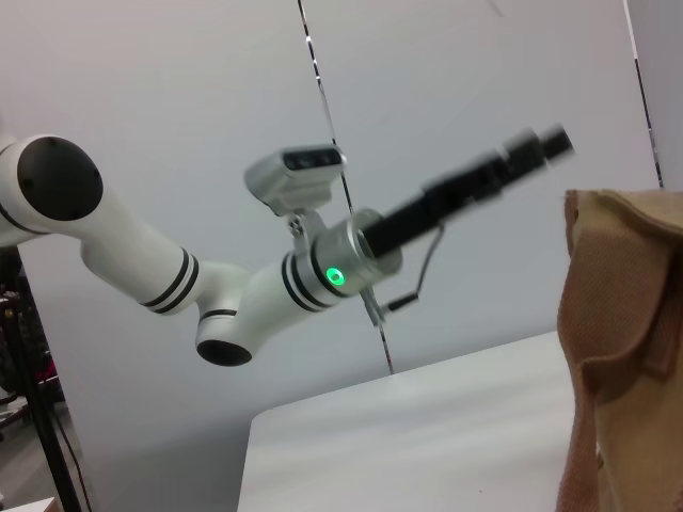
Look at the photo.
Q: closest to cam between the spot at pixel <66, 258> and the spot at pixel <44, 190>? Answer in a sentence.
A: Between the spot at pixel <66, 258> and the spot at pixel <44, 190>, the lens is nearest to the spot at pixel <44, 190>.
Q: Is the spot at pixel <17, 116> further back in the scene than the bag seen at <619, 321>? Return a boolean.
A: true
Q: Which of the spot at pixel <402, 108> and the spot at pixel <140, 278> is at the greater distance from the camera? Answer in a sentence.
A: Depth comparison of the spot at pixel <402, 108> and the spot at pixel <140, 278>: the farther is the spot at pixel <402, 108>.
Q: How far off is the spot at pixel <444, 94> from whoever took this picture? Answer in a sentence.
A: The camera is separated from the spot at pixel <444, 94> by 83.3 centimeters.
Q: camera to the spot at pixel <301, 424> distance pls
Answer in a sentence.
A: Relative to the camera, the spot at pixel <301, 424> sits at a depth of 79.3 centimeters.
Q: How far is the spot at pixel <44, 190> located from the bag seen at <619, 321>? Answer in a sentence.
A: The real-world distance between the spot at pixel <44, 190> and the bag seen at <619, 321> is approximately 39.4 centimeters.
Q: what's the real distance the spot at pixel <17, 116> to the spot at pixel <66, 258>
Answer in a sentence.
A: Measured in 3D, the distance from the spot at pixel <17, 116> to the spot at pixel <66, 258> is 18.1 centimeters.
